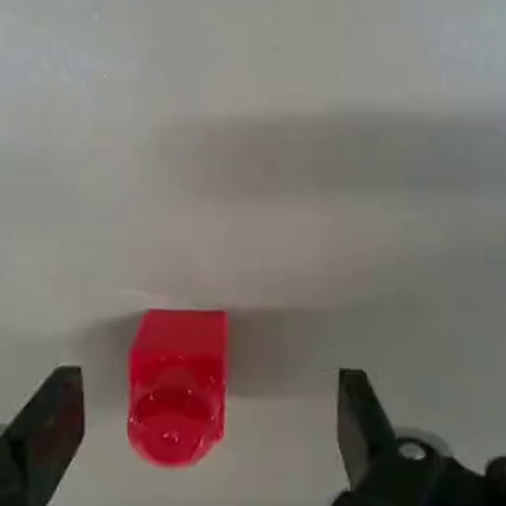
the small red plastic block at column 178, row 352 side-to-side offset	1.2 cm to the left
